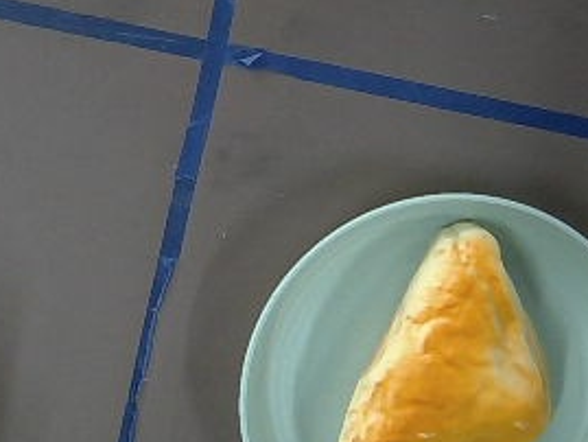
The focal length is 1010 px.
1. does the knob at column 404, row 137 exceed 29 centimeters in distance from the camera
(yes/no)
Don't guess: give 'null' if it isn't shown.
null
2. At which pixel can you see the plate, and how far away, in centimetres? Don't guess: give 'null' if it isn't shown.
column 289, row 399, 50.1 centimeters
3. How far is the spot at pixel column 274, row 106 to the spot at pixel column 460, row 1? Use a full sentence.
A straight line from the spot at pixel column 274, row 106 to the spot at pixel column 460, row 1 would be 10.1 centimeters long.
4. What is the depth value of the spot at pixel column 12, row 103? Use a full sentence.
From where the picture was taken, the spot at pixel column 12, row 103 is about 46.3 centimeters away.
